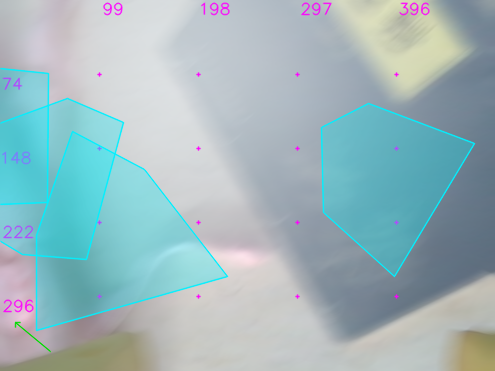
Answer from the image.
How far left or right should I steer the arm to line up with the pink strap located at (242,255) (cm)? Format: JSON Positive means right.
{"right_cm": -2.9}

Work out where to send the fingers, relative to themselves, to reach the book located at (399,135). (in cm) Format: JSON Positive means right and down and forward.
{"right_cm": 4.4, "down_cm": -2.7, "forward_cm": 9.2}

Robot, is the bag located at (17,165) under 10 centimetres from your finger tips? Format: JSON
{"estimate": false}

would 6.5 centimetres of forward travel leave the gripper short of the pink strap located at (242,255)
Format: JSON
{"estimate": true}

